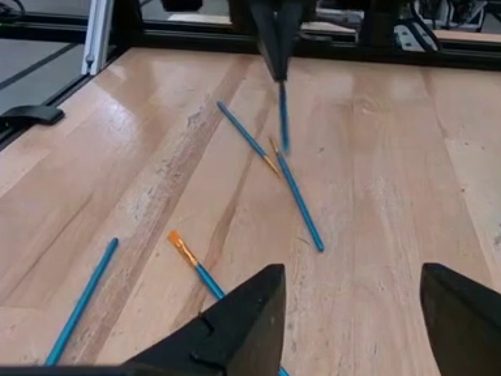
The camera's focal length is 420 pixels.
Question: left or right of the gripper, the thin blue paintbrush at pixel (174,238)?
Options: right | left
Answer: left

Question: By how much should the gripper move forward to bring its tips level with the thin blue paintbrush at pixel (174,238)?
Options: 0.113 meters | 0.290 meters | 0.181 meters | 0.464 meters
Answer: 0.181 meters

